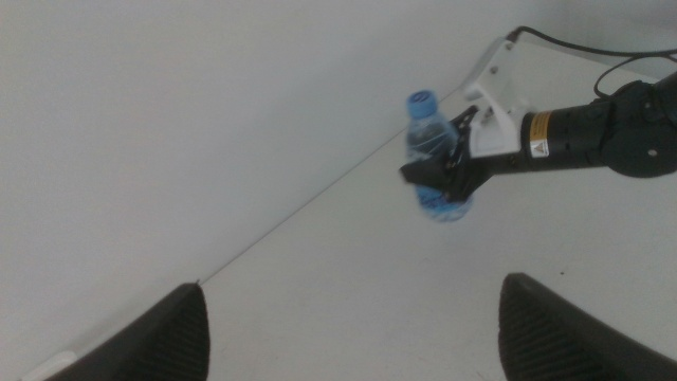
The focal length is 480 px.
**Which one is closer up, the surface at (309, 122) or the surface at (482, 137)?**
The surface at (482, 137)

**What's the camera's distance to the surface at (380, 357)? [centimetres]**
About 54.3 centimetres

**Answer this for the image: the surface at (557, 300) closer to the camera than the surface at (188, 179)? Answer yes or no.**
Yes

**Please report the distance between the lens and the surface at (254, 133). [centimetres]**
About 62.7 centimetres

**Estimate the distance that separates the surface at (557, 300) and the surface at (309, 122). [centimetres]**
About 59.3 centimetres

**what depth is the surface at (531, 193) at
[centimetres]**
About 63.1 centimetres

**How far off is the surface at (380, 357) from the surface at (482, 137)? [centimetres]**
About 26.9 centimetres

